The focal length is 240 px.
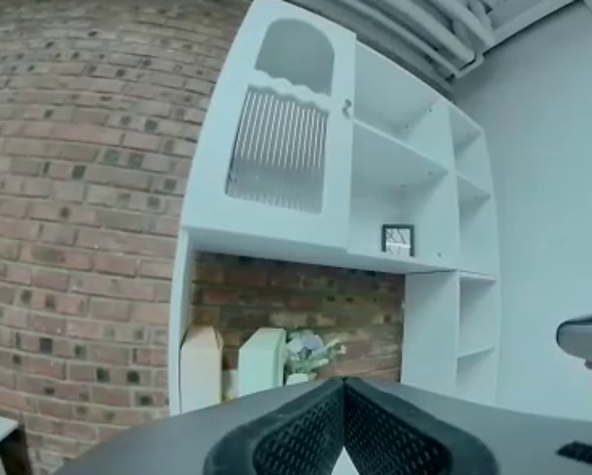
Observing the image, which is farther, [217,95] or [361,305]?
[361,305]

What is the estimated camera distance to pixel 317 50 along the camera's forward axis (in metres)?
0.544

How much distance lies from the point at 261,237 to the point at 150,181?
45.7 cm

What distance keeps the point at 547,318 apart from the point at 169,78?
1734 millimetres

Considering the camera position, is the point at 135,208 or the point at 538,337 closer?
the point at 135,208

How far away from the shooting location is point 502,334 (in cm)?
85.8

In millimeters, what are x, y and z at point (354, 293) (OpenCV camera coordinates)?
(204, 199, 824)

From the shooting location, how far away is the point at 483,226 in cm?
78.0

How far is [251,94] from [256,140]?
106mm

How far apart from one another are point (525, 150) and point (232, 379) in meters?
1.524

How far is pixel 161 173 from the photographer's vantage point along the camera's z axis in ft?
2.204

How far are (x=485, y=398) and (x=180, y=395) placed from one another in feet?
3.242

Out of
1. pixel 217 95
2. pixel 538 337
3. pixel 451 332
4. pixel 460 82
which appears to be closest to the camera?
pixel 217 95

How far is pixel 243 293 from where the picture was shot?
0.693 meters

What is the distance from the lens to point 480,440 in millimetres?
42

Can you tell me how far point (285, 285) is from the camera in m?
0.742

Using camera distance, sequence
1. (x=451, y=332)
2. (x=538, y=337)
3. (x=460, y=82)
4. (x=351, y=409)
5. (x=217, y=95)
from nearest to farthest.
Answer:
1. (x=351, y=409)
2. (x=217, y=95)
3. (x=451, y=332)
4. (x=538, y=337)
5. (x=460, y=82)

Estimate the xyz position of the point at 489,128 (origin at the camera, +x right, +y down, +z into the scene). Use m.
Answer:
(1.084, -0.669, 1.082)

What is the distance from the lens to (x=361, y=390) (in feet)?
0.285

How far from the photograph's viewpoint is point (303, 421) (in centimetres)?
7.2

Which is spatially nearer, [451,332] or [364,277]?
[451,332]

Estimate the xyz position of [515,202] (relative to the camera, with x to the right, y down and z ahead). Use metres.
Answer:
(1.073, -0.203, 0.912)

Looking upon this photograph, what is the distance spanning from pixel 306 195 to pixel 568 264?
3.721 feet
